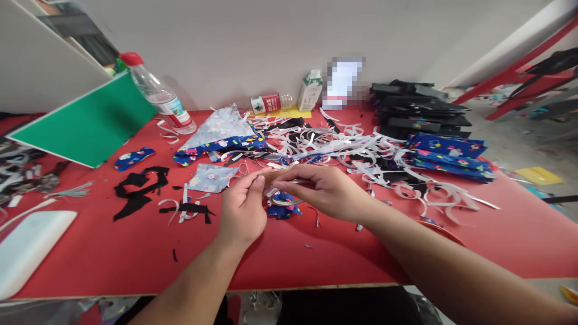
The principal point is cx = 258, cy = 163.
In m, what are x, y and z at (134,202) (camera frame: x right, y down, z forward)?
(-0.257, 0.107, 0.293)

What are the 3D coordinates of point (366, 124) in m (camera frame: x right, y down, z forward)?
(0.319, -0.152, 0.418)

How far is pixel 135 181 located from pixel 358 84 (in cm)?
68.6

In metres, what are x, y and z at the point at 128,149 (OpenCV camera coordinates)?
(-0.354, -0.048, 0.383)

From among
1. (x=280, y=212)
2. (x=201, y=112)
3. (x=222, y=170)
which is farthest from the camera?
(x=201, y=112)

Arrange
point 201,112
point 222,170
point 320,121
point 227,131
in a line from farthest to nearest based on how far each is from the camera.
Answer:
point 201,112, point 320,121, point 227,131, point 222,170

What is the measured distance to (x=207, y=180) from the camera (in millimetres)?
313

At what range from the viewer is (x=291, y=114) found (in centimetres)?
46.5

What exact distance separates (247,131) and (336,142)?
0.230 metres

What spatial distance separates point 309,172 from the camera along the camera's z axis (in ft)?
0.595

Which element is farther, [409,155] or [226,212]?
[409,155]

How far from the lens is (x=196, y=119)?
52.4cm

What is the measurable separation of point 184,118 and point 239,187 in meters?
0.321

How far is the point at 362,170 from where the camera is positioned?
0.305 metres

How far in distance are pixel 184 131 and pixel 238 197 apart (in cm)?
35.9

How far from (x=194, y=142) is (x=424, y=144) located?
1.787 feet

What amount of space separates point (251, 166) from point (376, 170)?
27.2 centimetres

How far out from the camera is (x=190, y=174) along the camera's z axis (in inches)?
12.93

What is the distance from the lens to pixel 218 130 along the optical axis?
0.375 m

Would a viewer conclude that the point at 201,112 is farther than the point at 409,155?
Yes

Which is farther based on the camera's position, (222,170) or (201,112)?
(201,112)

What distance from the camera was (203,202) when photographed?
0.927 ft

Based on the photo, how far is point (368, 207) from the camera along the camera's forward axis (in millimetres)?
154
